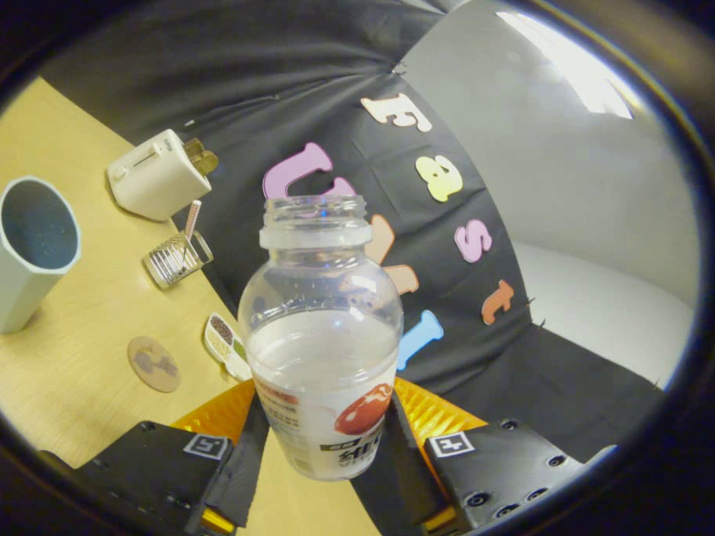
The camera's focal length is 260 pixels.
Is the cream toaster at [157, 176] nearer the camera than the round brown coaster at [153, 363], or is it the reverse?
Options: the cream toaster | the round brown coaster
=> the round brown coaster
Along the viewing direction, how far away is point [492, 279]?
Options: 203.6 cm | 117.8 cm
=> 117.8 cm
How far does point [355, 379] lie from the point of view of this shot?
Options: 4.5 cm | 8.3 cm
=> 8.3 cm
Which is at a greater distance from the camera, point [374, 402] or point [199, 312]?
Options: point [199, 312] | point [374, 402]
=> point [199, 312]
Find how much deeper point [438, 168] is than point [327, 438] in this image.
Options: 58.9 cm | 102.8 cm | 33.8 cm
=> 102.8 cm
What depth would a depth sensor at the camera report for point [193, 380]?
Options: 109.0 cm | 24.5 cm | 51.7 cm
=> 24.5 cm
